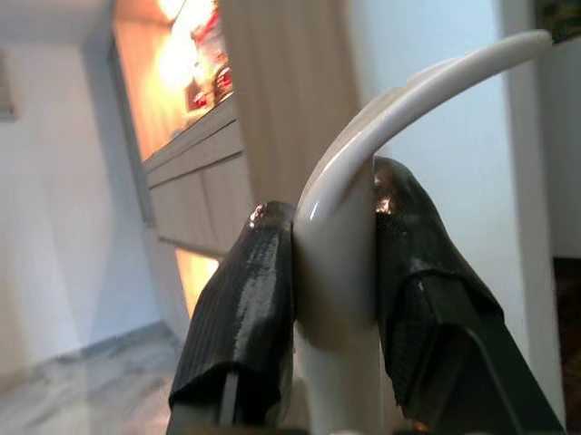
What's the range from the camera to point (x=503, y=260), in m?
0.899
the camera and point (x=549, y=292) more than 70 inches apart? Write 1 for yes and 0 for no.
0
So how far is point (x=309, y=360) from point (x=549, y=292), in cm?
108.4
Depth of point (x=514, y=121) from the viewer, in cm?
85.1
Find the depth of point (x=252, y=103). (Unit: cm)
97.3
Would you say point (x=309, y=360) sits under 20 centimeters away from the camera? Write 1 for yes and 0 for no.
1
